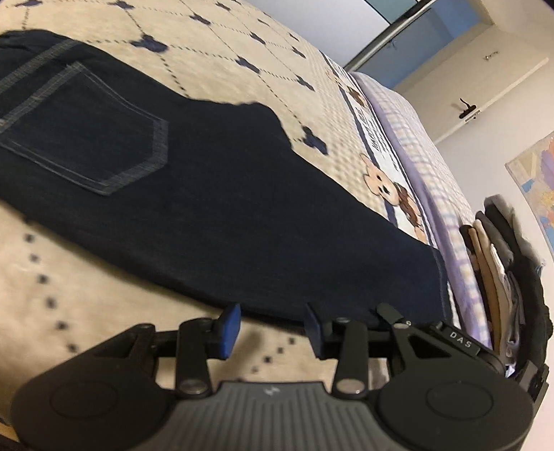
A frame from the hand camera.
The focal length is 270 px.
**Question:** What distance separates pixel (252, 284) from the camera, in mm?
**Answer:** 187 millimetres

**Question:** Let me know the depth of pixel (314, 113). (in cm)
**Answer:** 49.6 centimetres

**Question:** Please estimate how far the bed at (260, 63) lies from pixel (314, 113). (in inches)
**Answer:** 6.5 inches

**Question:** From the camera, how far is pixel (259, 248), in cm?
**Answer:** 20.8 centimetres

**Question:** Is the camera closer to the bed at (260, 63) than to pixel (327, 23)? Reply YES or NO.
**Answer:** YES

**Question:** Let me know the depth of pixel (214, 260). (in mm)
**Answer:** 177 millimetres

